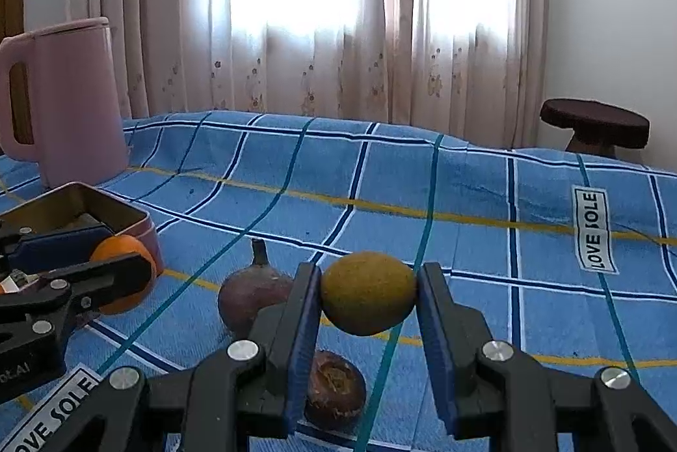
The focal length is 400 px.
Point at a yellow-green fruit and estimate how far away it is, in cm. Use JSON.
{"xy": [366, 291], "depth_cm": 10.6}
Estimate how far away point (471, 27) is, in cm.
184.8
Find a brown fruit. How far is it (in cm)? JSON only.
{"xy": [247, 291], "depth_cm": 20.7}
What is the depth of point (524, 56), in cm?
212.6
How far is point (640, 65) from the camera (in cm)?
187.9
